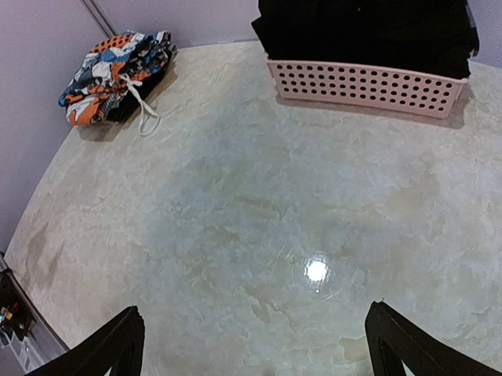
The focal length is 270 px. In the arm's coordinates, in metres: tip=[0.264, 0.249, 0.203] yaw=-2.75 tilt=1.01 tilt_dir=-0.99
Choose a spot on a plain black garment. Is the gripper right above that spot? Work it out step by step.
Plain black garment: pixel (420, 35)
Where the gripper would land: (308, 328)
Gap right in the image ≈ 0.214 m
Gap up in the image ≈ 0.306 m
Image right, in the arm's axes = (cos(yaw), sin(yaw)) = (cos(-2.75), sin(-2.75)) = (-0.924, -0.382)
Image up, in the arm's axes = (-sin(yaw), cos(yaw)) = (0.382, -0.924)
Move = gap right · image right + gap up · image up = 0.214 · (-0.924, -0.382) + 0.306 · (0.382, -0.924) = (-0.081, -0.364) m
New position = tip + move = (0.264, 0.249) + (-0.081, -0.364) = (0.183, -0.115) m
Distance to move = √((-0.081)² + (-0.364)²) = 0.373 m
Lined up (within 0.02 m)? 0.373 ≥ 0.02, so no
